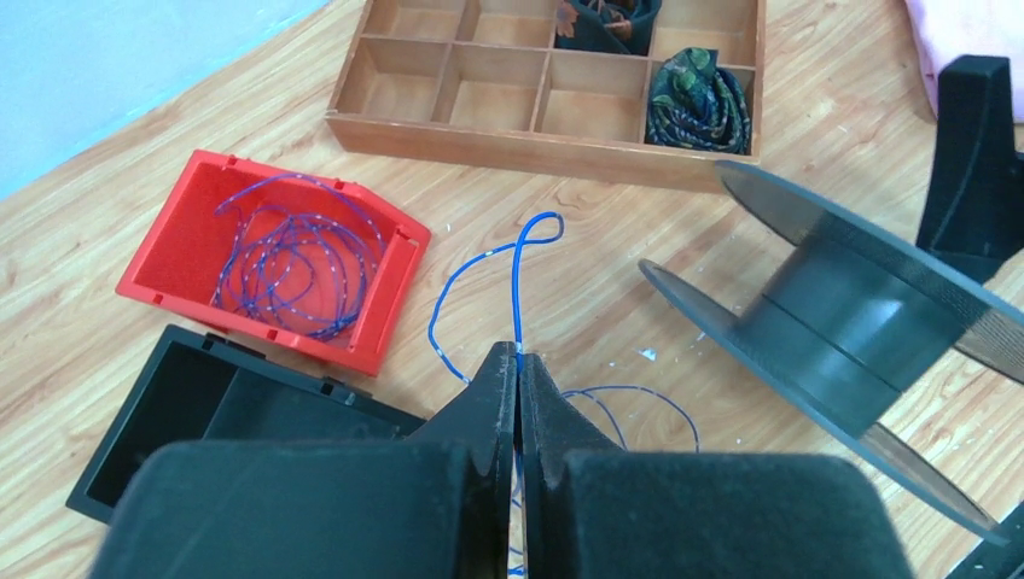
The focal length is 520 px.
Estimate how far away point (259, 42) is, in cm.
52.3
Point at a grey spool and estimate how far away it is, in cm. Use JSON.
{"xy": [862, 310], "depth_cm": 21.2}
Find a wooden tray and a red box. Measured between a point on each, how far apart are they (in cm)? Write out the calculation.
Wooden tray: at (460, 91), depth ≈ 48.1 cm
Red box: at (172, 274), depth ≈ 38.5 cm
Offset in the image plane ≈ 26.8 cm
Depth offset = 48.1 − 38.5 = 9.6 cm
Distance = √(offset in the image plane² + depth offset²) = √(26.8² + 9.6²) = 28.5 cm
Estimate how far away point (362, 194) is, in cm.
36.7
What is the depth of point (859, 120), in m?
0.445
